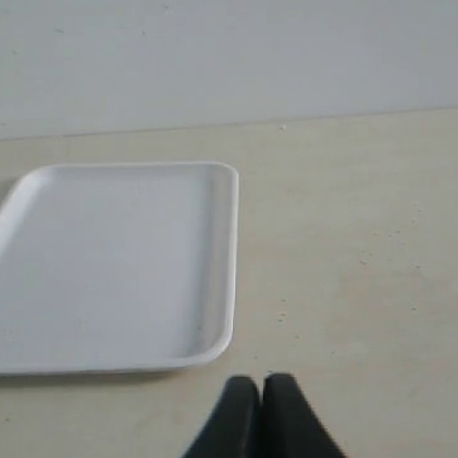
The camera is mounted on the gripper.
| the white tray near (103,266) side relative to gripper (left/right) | left |
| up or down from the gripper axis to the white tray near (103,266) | down |
